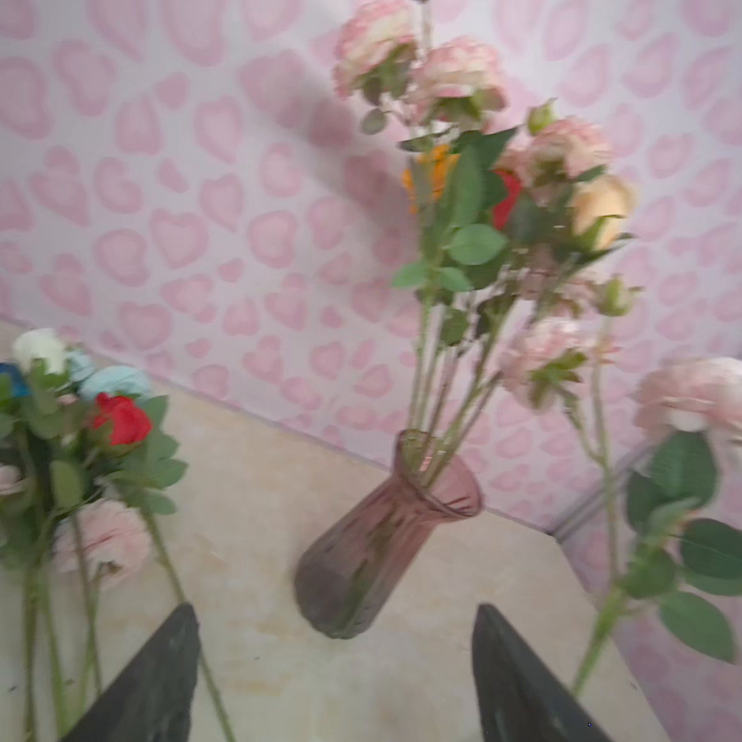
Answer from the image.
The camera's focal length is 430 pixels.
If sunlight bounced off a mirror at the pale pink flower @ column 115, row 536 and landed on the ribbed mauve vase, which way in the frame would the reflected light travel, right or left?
right
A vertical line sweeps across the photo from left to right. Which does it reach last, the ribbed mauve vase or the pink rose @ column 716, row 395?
the pink rose
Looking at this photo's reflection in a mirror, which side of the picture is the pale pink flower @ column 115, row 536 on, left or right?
right
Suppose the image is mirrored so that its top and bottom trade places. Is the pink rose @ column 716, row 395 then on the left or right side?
right
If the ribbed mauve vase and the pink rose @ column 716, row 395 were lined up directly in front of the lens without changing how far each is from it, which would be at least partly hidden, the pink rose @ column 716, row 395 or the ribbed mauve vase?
the ribbed mauve vase
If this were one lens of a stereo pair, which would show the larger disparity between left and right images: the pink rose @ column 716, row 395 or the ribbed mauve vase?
the pink rose
